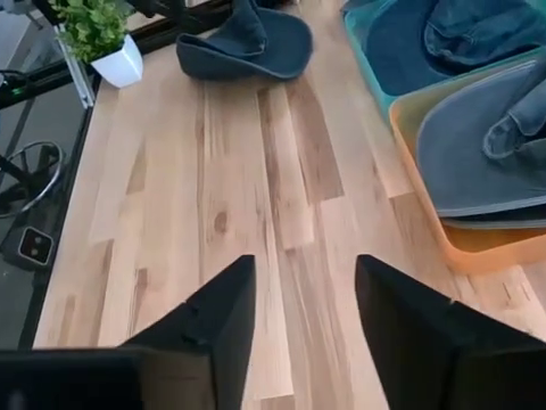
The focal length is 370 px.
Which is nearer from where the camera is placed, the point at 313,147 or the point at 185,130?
the point at 313,147

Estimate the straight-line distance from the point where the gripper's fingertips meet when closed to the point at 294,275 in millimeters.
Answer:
288

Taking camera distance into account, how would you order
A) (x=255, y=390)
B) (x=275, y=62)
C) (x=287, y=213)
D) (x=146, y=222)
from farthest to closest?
1. (x=275, y=62)
2. (x=146, y=222)
3. (x=287, y=213)
4. (x=255, y=390)

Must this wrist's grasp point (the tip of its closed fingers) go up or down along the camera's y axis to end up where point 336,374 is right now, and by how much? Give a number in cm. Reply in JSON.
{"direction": "down", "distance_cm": 13.2}

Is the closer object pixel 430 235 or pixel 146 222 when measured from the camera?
pixel 430 235

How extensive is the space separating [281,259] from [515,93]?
283 millimetres

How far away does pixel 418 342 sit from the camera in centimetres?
6.9

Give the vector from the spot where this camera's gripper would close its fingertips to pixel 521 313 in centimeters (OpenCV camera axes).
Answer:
(19.8, 7.3, 19.7)

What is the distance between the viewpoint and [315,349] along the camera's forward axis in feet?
1.129

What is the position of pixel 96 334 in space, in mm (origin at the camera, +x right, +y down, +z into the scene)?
(-206, 150, 428)

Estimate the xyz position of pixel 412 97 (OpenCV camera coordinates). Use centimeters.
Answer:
(14.5, -11.2, 38.2)

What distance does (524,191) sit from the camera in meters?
0.315

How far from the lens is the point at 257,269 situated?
0.408 meters

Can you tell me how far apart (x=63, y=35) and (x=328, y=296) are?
0.605 meters

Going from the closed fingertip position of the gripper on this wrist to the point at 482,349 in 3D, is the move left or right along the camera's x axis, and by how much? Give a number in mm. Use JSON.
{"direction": "right", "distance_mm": 21}

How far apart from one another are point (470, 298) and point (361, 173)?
0.176m

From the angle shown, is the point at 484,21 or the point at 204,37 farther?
the point at 204,37

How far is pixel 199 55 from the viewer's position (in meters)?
0.542

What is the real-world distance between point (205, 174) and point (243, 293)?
17.40 inches

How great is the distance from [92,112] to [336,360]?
2.030ft

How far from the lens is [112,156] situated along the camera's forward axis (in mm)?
599

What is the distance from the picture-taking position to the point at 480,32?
0.455 metres

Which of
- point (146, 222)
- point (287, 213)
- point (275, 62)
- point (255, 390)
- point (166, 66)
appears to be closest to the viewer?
point (255, 390)

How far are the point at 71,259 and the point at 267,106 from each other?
350mm

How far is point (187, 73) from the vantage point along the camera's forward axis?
0.607 metres

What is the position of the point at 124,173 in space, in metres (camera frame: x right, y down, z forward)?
(-0.228, -0.048, 0.566)

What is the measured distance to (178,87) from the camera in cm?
64.5
